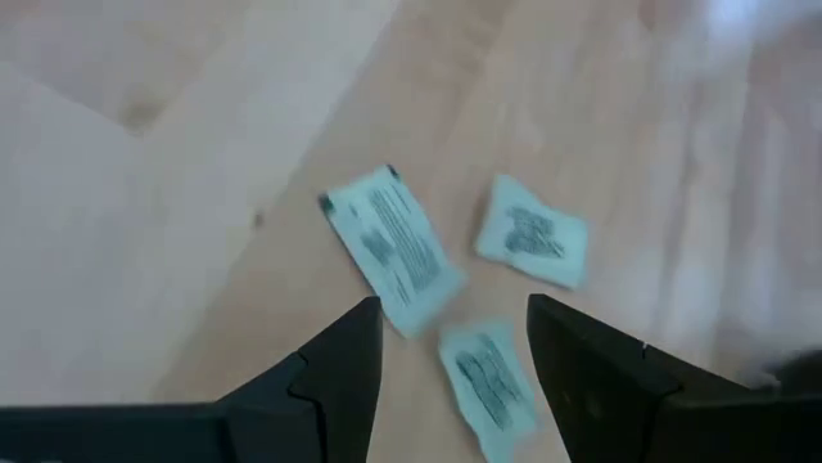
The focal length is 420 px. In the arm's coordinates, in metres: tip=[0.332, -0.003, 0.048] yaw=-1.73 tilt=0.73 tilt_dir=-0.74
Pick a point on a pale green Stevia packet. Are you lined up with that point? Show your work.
Pale green Stevia packet: at (373, 210)
Spot straight below the gripper: (380, 318)
Offset right in the picture ≈ -0.006 m
Offset up in the picture ≈ 0.041 m
Picture right, in the arm's axes = (cos(yaw), sin(yaw)) = (cos(-1.73), sin(-1.73)) = (-0.159, -0.987)
Picture up, in the arm's axes = (-sin(yaw), cos(yaw)) = (0.987, -0.159)
Move = offset right × picture right + offset up × picture up = -0.006 × (-0.159, -0.987) + 0.041 × (0.987, -0.159) = (0.041, -0.001) m
Goal = tip + move = (0.332, -0.003) + (0.041, -0.001) = (0.373, -0.004) m
Length of the move = √(0.041² + (-0.001)²) = 0.041 m
Lined up (within 0.02 m)? 0.041 ≥ 0.02, so no
